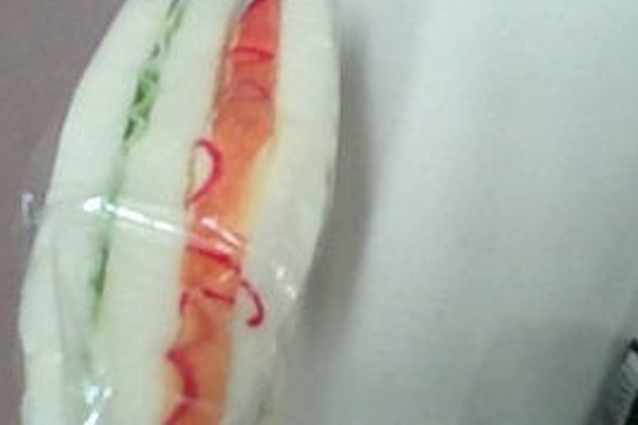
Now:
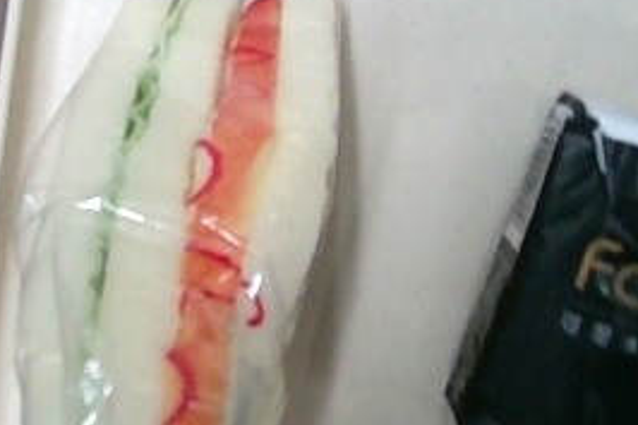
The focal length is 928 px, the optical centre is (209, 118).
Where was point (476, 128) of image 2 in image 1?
[561, 359]
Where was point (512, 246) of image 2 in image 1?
out of view
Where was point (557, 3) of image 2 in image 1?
[632, 262]
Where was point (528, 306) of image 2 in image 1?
out of view
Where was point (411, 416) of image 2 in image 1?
out of view
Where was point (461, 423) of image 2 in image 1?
out of view
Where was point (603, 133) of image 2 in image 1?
out of view
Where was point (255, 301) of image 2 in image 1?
moved
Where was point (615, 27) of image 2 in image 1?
out of view
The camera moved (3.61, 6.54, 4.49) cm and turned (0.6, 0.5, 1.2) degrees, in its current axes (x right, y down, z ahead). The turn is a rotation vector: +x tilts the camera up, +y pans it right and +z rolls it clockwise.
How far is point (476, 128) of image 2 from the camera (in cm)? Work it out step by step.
In image 1: (561, 359)
Lens distortion: small
Without the rotation = (561, 359) rotated by (-0.6, -0.5, -1.2) degrees = (558, 361)
Parallax in y = 361 - 128 = 233 px
Pixels from centre = 361 - 118 = 243 px
Depth = (focal length * move down - pixels from centre * move ahead) / parallax = (928 * 6.54 - 243 * 4.49) / 233 = (6069.12 - 1091.07) / 233 = 4978.05 / 233 = 21.4 cm
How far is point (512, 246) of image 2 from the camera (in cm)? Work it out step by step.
In image 1: out of view, so can't triangulate
Estimated depth: about 19.2 cm
